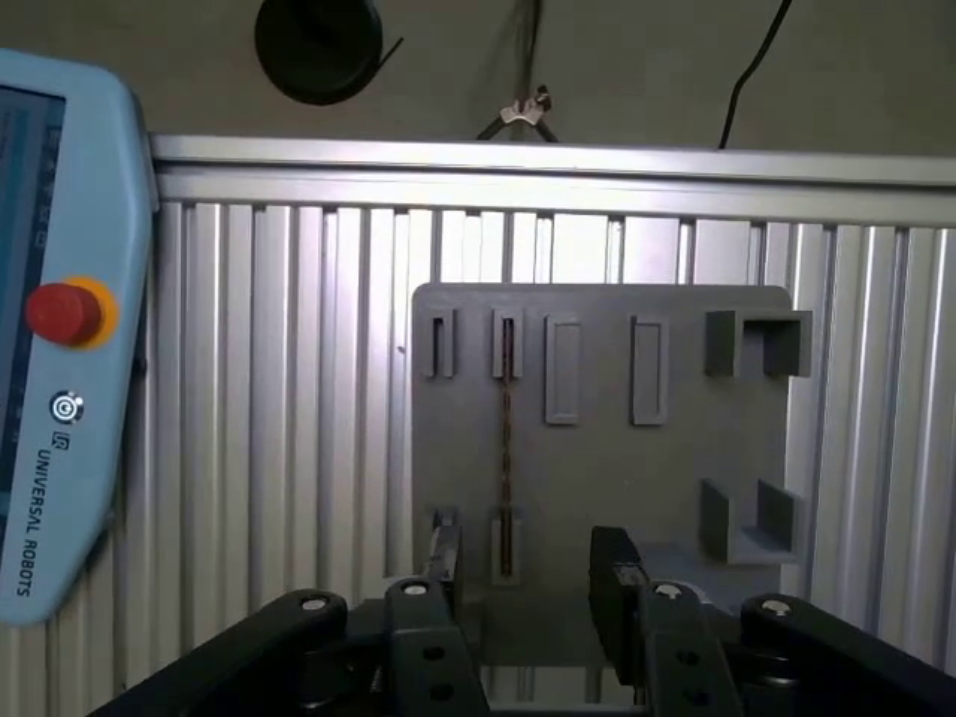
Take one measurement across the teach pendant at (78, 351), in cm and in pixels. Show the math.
Actual size ≈ 26.2 cm
Edge pixels: (78, 64), (78, 572)
Size in the image = 572 − 64 = 508 px
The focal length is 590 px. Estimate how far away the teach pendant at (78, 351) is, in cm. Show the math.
Depth = focal length × actual size / size in the image = 590 × 26.2 / 508 = 30.4 cm
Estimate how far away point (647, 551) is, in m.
0.318
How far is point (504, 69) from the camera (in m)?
1.101
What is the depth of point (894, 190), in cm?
32.2
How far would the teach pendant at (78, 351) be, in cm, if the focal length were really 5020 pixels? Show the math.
Depth = focal length × actual size / size in the image = 5020 × 26.2 / 508 = 258.9 cm
